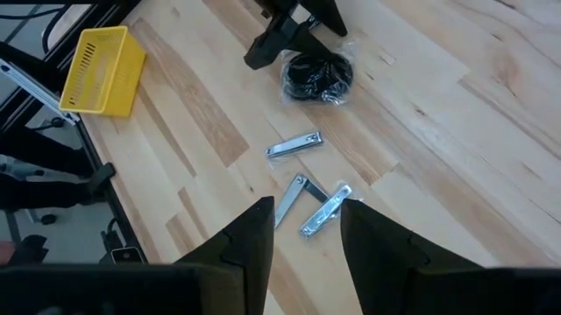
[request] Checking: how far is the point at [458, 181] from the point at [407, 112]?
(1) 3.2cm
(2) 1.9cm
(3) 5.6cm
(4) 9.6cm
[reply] 4
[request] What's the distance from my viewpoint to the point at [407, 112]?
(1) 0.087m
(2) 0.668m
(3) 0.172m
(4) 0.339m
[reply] 4
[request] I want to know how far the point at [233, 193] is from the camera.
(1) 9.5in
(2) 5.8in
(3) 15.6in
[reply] 3
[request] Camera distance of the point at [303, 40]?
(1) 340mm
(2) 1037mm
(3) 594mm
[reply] 1
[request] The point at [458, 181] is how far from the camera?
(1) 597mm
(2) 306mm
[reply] 2
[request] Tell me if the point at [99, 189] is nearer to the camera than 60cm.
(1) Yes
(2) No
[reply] 1
